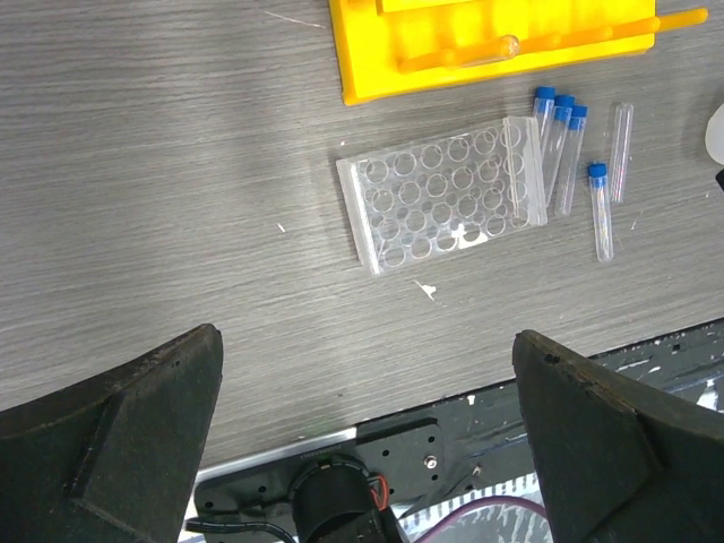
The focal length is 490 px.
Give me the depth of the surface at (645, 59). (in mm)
367 millimeters
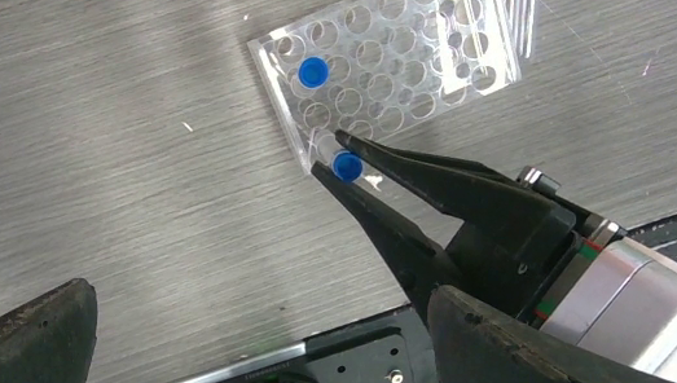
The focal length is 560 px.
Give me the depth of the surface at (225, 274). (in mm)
359 millimeters
